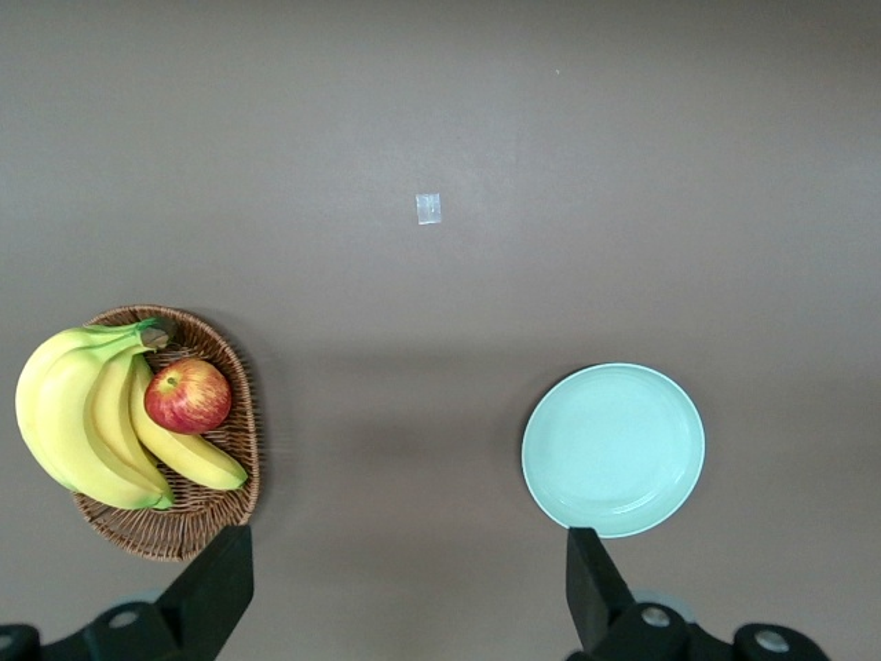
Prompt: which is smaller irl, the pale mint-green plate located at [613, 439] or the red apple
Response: The red apple.

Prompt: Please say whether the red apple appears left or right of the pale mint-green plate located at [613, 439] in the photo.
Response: Left.

